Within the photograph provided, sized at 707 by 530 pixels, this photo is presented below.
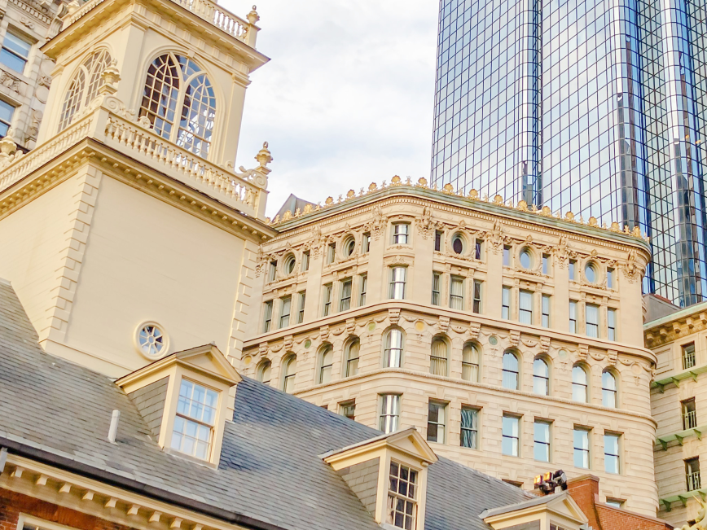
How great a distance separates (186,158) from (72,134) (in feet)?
9.96

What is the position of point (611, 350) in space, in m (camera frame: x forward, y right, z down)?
(67.50, 14.74, 4.92)

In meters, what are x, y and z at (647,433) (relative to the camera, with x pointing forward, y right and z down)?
(65.26, 16.27, 9.39)

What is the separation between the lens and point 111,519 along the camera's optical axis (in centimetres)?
2205

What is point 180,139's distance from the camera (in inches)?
1338

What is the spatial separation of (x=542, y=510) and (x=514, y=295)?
37.9 meters

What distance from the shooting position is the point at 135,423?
25.8 meters

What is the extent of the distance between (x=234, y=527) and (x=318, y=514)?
3.17 m

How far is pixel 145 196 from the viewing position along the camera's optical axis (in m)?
31.8

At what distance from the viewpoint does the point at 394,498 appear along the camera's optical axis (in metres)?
28.0

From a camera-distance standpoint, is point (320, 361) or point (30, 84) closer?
point (30, 84)

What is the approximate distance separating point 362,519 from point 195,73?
14.6 metres

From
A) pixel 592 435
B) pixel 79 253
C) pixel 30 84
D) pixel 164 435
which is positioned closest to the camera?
pixel 164 435

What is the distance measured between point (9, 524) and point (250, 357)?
167 feet

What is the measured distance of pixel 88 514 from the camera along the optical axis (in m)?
21.8

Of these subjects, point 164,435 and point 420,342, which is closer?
point 164,435

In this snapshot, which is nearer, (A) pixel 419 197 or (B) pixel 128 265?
(B) pixel 128 265

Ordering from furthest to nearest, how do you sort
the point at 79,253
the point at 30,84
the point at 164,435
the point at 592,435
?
the point at 592,435, the point at 30,84, the point at 79,253, the point at 164,435

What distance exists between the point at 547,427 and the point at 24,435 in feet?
152

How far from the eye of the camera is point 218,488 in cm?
2424

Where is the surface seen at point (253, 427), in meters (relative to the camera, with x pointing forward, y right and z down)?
(28.82, -2.31, 3.84)

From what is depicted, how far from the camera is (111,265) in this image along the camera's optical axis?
30413 millimetres

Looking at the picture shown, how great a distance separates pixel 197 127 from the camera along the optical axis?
114ft
